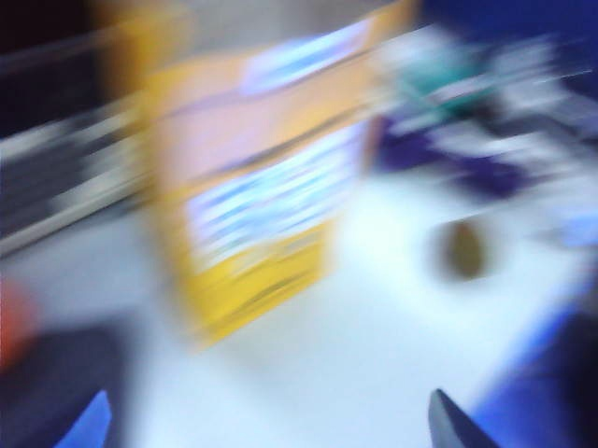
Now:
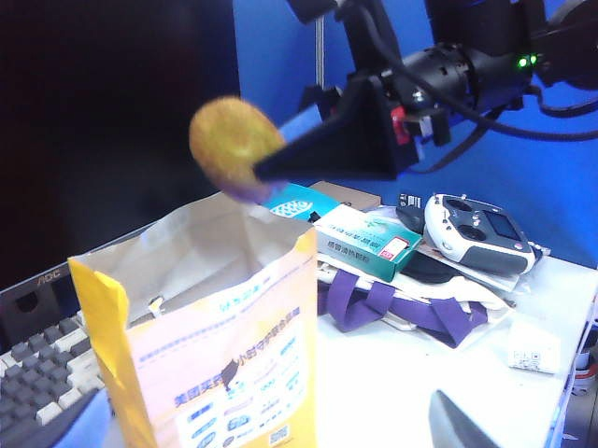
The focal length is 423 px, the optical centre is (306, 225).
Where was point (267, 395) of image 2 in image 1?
[289, 203]
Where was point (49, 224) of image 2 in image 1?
out of view
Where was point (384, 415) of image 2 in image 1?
[395, 256]
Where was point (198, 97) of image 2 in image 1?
out of view
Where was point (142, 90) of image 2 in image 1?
out of view
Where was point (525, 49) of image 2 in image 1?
out of view
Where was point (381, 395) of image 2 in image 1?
[396, 238]
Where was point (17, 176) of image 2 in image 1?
out of view
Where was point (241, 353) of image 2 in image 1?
[270, 147]
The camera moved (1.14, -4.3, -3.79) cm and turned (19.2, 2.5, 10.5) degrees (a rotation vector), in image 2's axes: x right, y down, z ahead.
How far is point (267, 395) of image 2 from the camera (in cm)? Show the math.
In image 1: (289, 203)
Lens distortion: small
With the camera's turn undone = (289, 203) rotated by (-19.2, -2.5, -10.5) degrees = (279, 353)
Parallax in y = 353 - 395 = -42 px
Pixels from centre = 353 - 225 = 128 px
Depth = (focal length * move down - pixels from centre * move ahead) / parallax = (423 * (-4.3) - 128 * (-3.79)) / (-42) = (-1818.9 - (-485.12)) / (-42) = -1333.78 / (-42) = 31.8 cm
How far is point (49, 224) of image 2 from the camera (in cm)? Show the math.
In image 1: out of view, so can't triangulate
Depth by eye ≈ 43.1 cm
